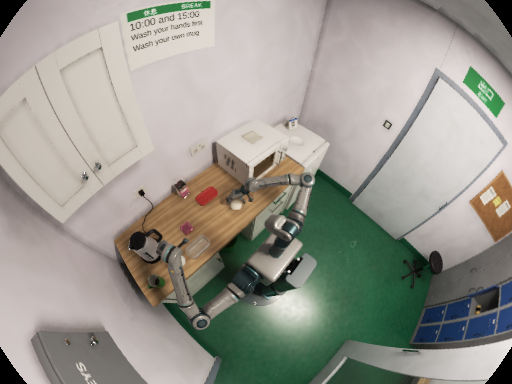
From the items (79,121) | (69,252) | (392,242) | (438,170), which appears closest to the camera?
(79,121)

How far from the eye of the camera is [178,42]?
623mm

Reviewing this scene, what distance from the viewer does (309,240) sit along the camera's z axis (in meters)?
2.08

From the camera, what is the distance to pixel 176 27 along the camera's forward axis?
55.0cm

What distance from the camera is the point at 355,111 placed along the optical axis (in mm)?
1665

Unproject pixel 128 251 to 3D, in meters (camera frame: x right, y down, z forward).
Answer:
(-0.905, 0.422, 1.008)

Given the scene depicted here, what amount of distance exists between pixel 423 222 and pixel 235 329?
8.656 feet

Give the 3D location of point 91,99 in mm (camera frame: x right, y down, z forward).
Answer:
(-562, -316, 372)

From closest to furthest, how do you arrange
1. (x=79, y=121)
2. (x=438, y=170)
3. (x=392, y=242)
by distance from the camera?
(x=79, y=121) < (x=438, y=170) < (x=392, y=242)

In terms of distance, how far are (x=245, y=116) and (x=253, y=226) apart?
3.191 feet

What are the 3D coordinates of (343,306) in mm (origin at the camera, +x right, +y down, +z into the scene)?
(1008, 1319, 1613)

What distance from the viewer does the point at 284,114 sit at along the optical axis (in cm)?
194.0

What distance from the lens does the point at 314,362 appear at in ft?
4.05

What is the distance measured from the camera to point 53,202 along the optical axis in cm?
39.7

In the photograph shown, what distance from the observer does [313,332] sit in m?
1.45

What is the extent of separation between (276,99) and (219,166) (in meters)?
0.88

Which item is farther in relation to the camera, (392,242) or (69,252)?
(392,242)

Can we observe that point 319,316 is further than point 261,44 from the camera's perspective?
Yes

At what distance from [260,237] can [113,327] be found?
1.73 meters

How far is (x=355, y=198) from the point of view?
2.35 metres

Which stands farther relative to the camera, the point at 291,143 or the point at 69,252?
the point at 291,143

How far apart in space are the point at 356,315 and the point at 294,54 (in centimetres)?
286.9

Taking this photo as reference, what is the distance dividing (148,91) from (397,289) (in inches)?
128.58
